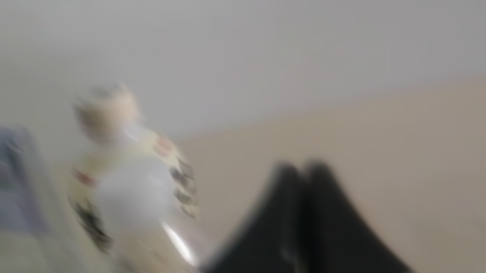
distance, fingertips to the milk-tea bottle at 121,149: 17 cm
